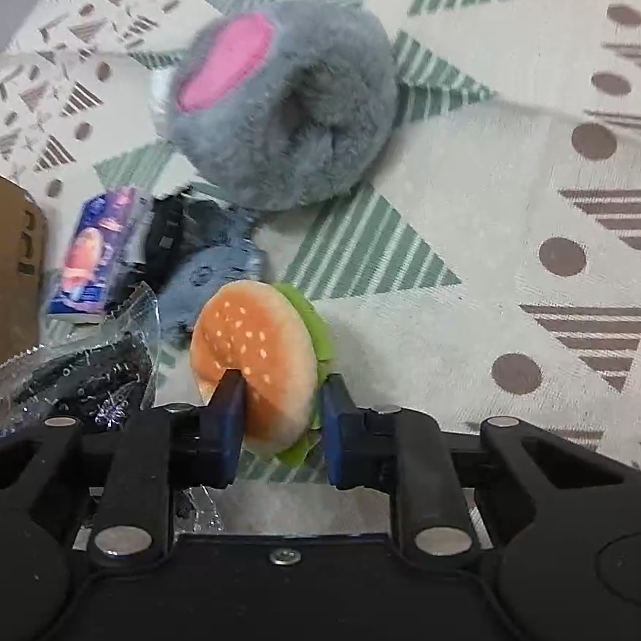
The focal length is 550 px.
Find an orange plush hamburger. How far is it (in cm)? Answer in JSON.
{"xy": [251, 330], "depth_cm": 14.2}
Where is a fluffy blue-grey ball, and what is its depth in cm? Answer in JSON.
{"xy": [307, 121], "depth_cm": 20.1}
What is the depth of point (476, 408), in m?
0.17
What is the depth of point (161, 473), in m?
0.07
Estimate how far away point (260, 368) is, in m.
0.14
